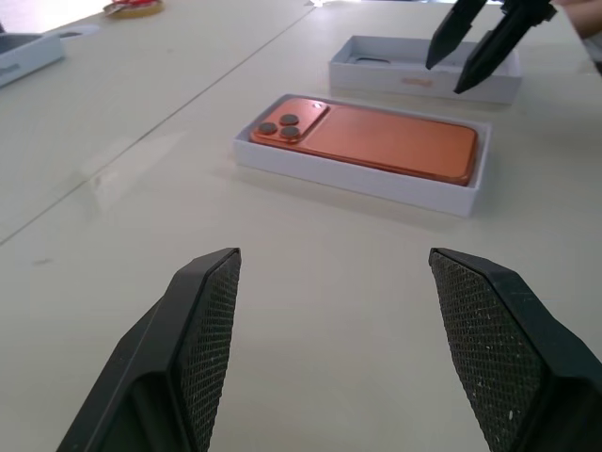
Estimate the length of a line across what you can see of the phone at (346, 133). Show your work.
Actual size ≈ 16.1 cm
Edges: (264, 118), (475, 158)
Apparent size = √((475 - 264)² + (158 - 118)²) = 215 px
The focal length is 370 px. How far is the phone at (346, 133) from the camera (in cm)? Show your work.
Distance from the camera = focal length · actual size / apparent size = 370 · 16.1 / 215 = 27.7 cm
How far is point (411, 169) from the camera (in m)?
0.242
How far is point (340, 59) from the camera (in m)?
0.417
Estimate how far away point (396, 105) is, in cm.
36.6
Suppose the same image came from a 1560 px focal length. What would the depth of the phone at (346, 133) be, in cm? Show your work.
Distance from the camera = focal length · actual size / apparent size = 1560 · 16.1 / 215 = 116.8 cm
